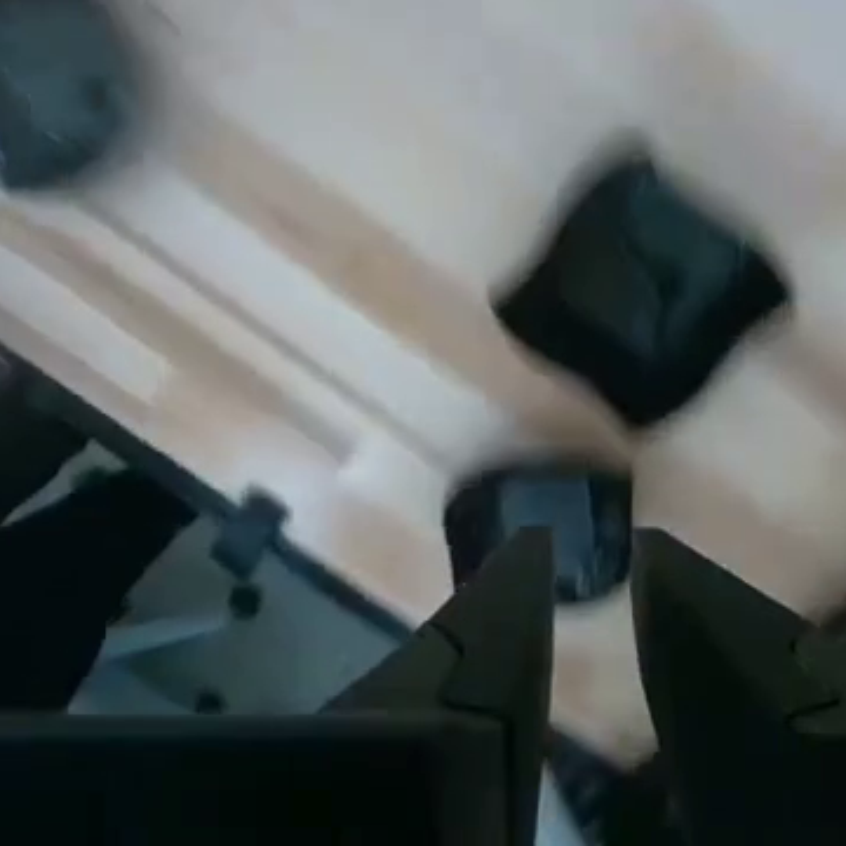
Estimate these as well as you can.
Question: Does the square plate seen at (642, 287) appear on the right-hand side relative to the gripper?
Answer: Yep

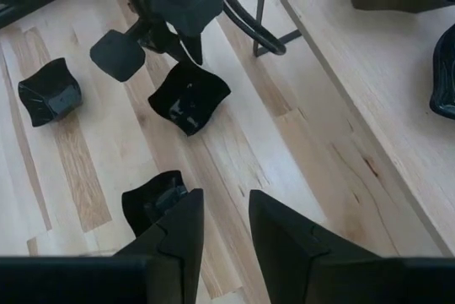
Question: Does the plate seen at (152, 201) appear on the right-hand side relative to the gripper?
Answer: Nope

